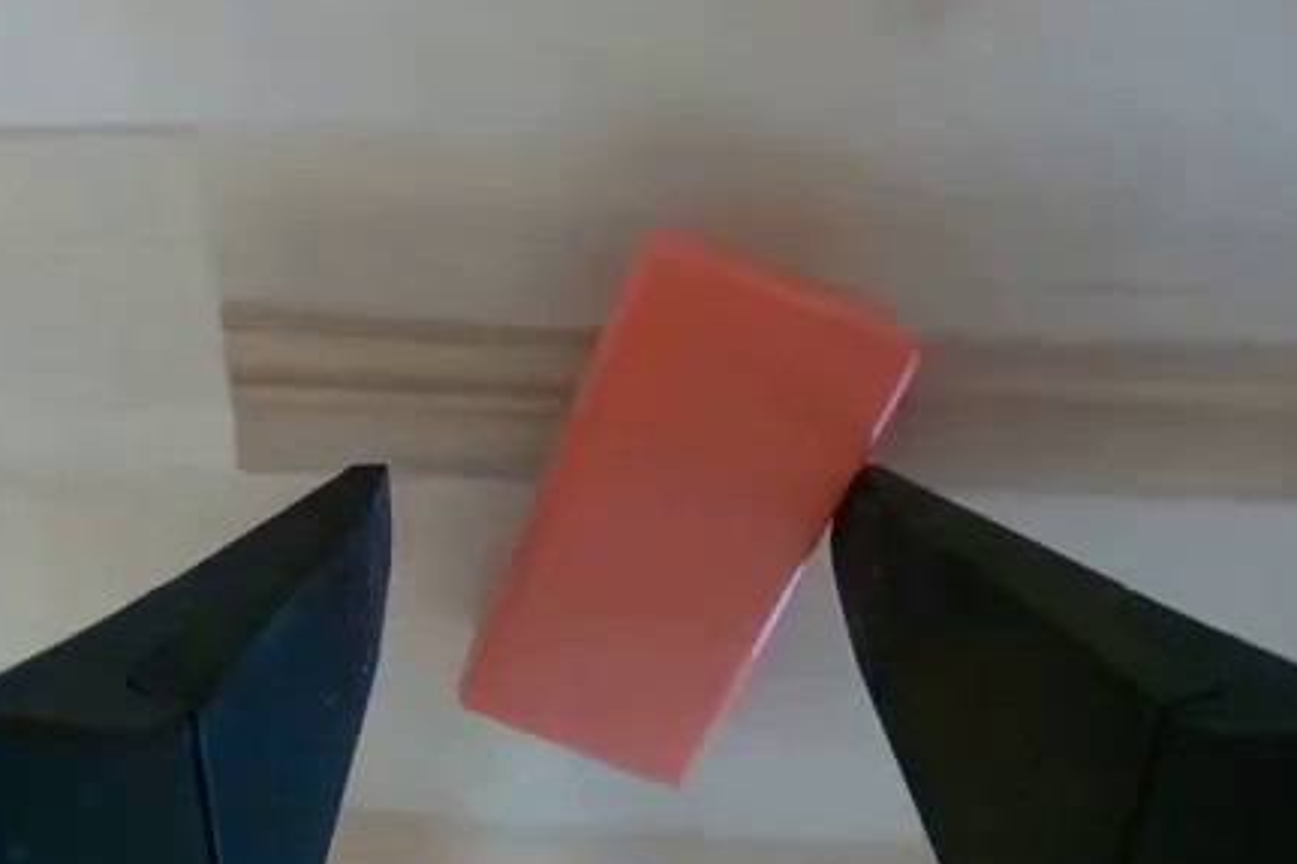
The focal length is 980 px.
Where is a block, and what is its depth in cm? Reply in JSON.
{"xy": [687, 504], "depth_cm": 10.6}
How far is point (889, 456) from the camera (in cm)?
11.8
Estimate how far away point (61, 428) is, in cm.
12.7
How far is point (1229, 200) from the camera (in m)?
0.105
